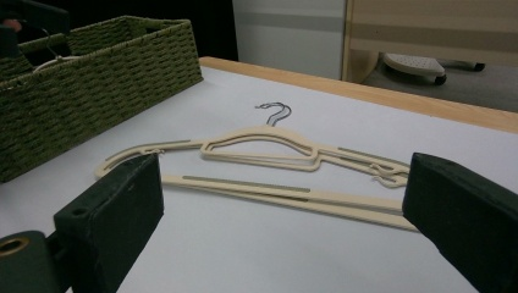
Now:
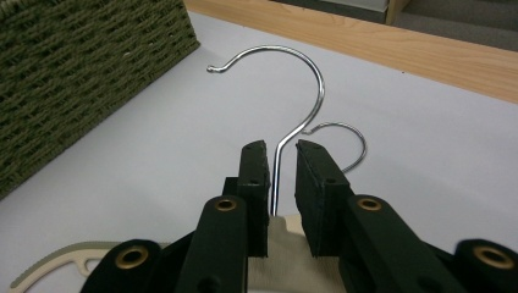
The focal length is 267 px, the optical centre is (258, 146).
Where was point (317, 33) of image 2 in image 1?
[271, 77]
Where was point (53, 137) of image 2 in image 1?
[120, 111]
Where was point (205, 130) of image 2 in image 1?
[206, 111]
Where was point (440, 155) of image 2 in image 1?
[316, 115]
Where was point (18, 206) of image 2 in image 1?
[98, 142]
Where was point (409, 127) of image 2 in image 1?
[306, 107]
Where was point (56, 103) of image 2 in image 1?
[127, 93]
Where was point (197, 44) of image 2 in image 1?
[201, 78]
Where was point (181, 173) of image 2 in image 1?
[192, 126]
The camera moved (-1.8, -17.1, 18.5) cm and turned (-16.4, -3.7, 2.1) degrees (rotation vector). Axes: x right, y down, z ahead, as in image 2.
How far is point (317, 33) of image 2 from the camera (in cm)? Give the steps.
Same point in image 1: (271, 77)
Lens distortion: small
With the camera's turn undone = (271, 77) rotated by (16.4, 3.7, -2.1) degrees = (287, -15)
Disparity in y = -15 - 33 = -48 px
Pixels from centre = -15 - 146 = -161 px
Depth = (focal length * move down - pixels from centre * move ahead) / disparity = (267 * (-17.1) - (-161) * 18.5) / (-48) = (-4565.7 - (-2978.5)) / (-48) = -1587.2 / (-48) = 33.1 cm
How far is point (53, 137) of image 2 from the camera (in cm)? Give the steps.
Same point in image 1: (120, 111)
Lens distortion: small
With the camera's turn undone = (120, 111) rotated by (16.4, 3.7, -2.1) degrees = (129, 36)
Disparity in y = 36 - 137 = -101 px
Pixels from centre = 36 - 146 = -110 px
Depth = (focal length * move down - pixels from centre * move ahead) / disparity = (267 * (-17.1) - (-110) * 18.5) / (-101) = (-4565.7 - (-2035)) / (-101) = -2530.7 / (-101) = 25.1 cm
